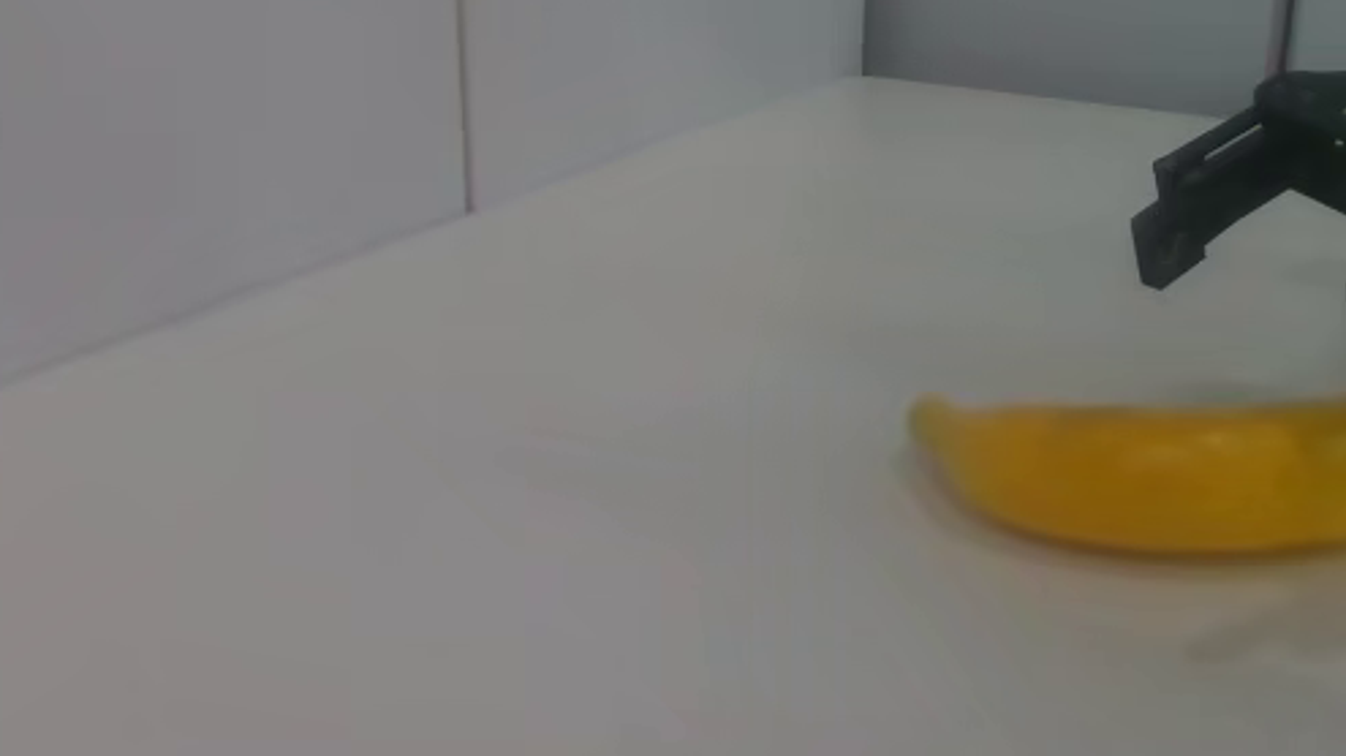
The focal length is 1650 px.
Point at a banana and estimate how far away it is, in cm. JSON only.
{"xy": [1227, 469], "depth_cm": 42.3}
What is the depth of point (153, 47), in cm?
56.8
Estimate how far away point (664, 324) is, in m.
0.594
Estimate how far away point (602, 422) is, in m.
0.510
